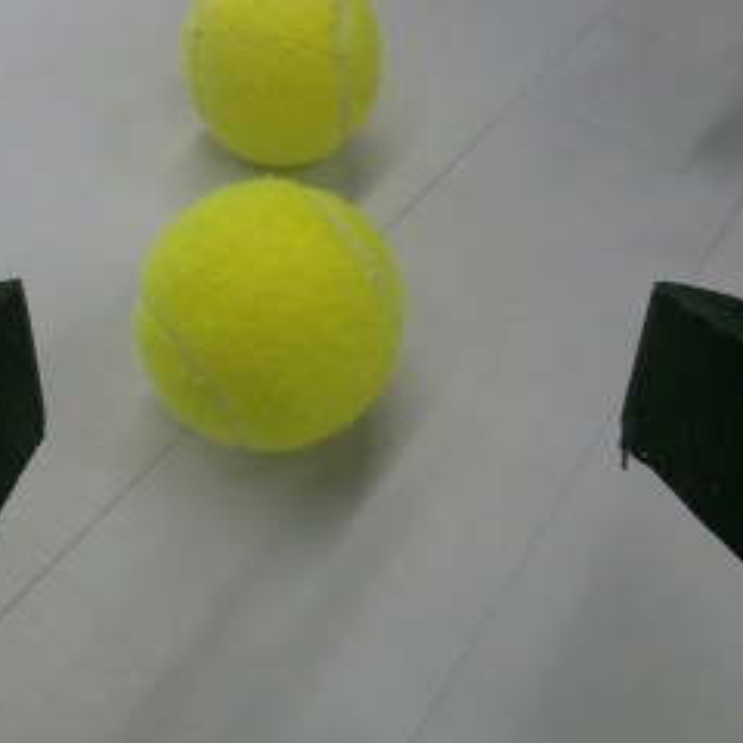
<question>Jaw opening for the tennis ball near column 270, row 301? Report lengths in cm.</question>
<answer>6.0 cm</answer>
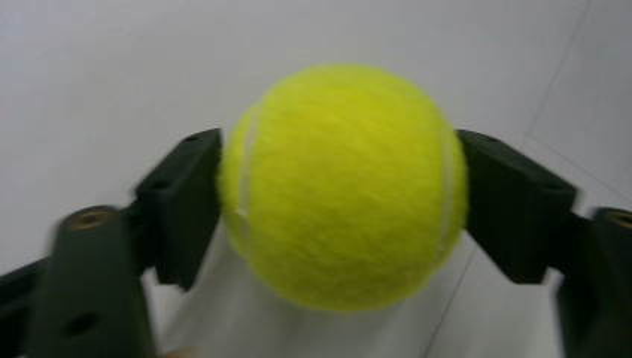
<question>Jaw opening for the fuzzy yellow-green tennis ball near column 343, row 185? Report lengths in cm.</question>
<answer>6.4 cm</answer>
